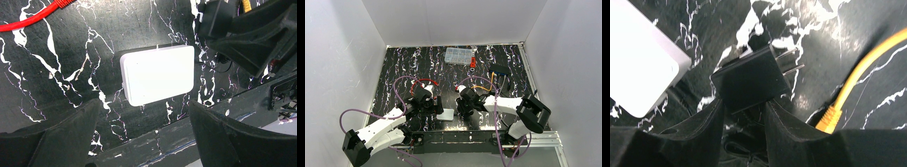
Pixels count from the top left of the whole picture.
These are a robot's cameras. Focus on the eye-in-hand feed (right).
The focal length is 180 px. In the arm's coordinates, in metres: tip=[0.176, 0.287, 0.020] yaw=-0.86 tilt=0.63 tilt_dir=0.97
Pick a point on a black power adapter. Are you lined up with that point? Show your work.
Black power adapter: pixel (750, 79)
Where the gripper would land if lowered vertically: (736, 97)
Error right in the image ≈ 0.015 m
Error up in the image ≈ 0.022 m
Image right, in the arm's axes = (cos(yaw), sin(yaw)) = (cos(-0.86), sin(-0.86)) = (0.652, -0.758)
Image up, in the arm's axes = (-sin(yaw), cos(yaw)) = (0.758, 0.652)
Move = error right × image right + error up × image up = 0.015 × (0.652, -0.758) + 0.022 × (0.758, 0.652) = (0.026, 0.003) m
Target = tip + move = (0.176, 0.287) + (0.026, 0.003) = (0.202, 0.290) m
Distance to move = √(0.026² + 0.003²) = 0.026 m
Lined up (within 0.02 m)? 0.026 ≥ 0.02, so no
